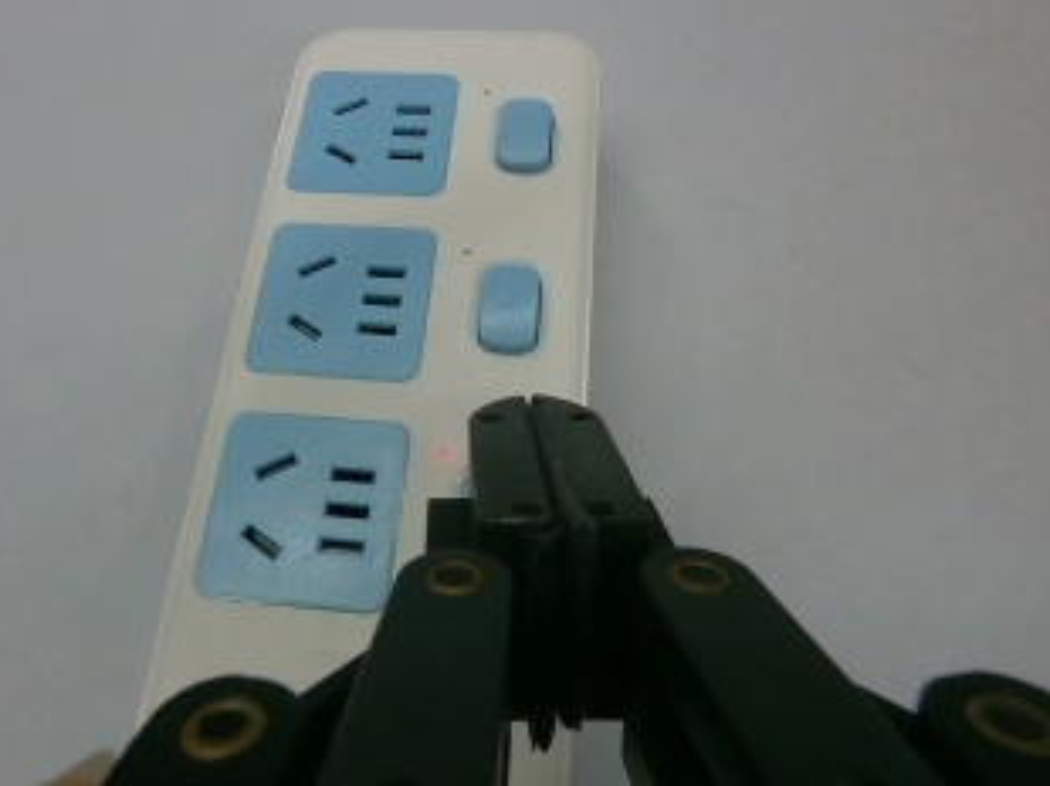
Looking at the switch seen at <509, 320>, how wide is it in centimeters? Just the number.
1.2
how far away is the switch seen at <509, 320> from the camera in this shot
Use centimeters. Just the number.
14.0
